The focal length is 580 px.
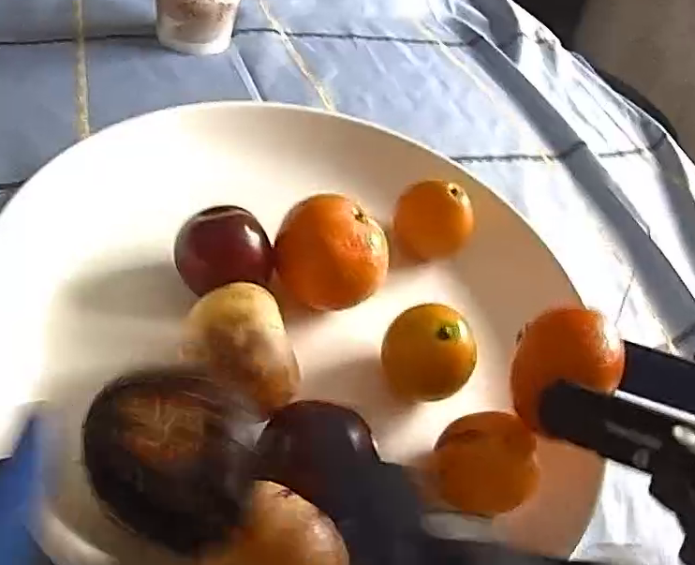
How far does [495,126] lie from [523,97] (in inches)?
2.76

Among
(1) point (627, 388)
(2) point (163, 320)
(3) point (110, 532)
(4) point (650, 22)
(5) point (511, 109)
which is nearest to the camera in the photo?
(3) point (110, 532)

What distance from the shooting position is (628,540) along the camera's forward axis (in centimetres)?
22.5

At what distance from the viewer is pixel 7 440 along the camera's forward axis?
5.64 inches

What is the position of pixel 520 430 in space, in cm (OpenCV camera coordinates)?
(6.3, 5.1, 19.4)

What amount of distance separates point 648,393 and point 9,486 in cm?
20.4

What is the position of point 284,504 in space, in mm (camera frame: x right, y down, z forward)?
(-14, 56, 137)

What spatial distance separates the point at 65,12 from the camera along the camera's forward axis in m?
0.375

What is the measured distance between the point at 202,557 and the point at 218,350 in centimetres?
6.4

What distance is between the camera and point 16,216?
7.56 inches

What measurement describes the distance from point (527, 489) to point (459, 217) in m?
0.125

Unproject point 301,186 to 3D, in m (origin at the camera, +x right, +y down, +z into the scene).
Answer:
(-0.023, -0.049, 0.292)

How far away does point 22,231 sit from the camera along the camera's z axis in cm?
19.3

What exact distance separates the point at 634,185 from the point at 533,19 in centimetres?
25.0

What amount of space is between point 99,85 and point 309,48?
0.556 feet

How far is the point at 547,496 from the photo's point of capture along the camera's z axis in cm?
20.0

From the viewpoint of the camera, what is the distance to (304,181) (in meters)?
0.294

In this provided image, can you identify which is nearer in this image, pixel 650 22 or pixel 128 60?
pixel 128 60

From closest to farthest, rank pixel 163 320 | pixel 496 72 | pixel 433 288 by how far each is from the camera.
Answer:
1. pixel 163 320
2. pixel 433 288
3. pixel 496 72

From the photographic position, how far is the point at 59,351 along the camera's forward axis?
7.52 inches

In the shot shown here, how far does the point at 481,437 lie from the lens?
0.628ft

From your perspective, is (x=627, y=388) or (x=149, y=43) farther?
(x=149, y=43)

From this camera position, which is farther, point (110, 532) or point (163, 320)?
point (163, 320)
